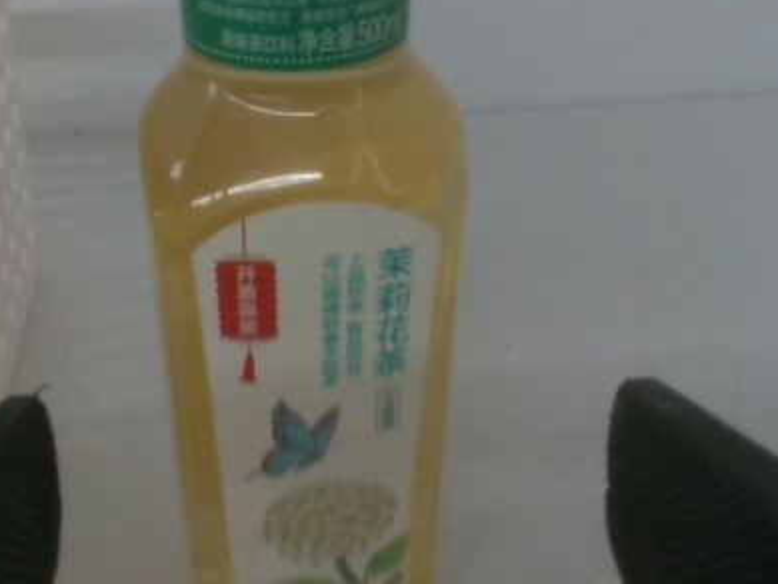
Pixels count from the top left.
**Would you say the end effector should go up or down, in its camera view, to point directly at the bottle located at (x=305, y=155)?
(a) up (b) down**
a

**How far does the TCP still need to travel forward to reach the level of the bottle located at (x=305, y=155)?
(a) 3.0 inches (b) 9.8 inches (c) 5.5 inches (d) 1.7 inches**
d

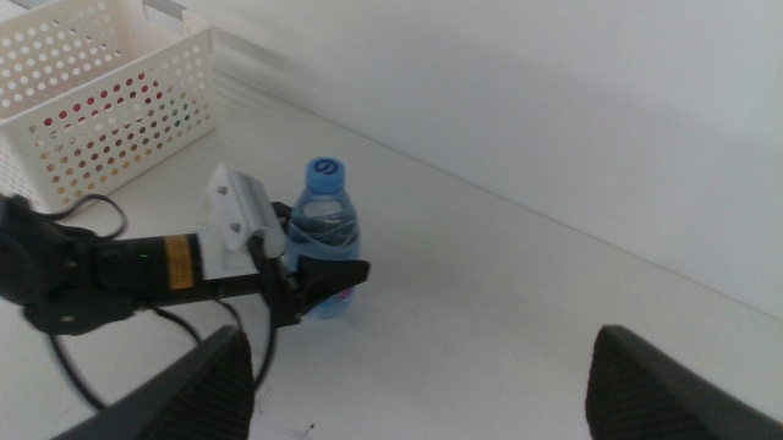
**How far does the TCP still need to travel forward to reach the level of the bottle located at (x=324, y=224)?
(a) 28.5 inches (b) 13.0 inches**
b

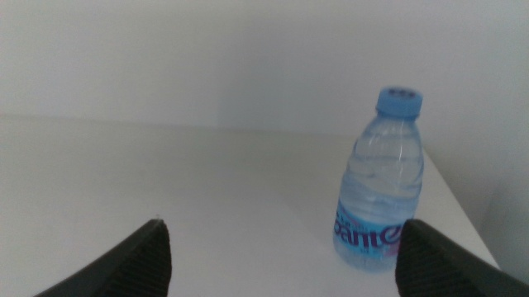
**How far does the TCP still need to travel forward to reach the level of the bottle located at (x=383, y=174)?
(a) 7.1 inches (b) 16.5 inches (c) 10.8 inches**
a

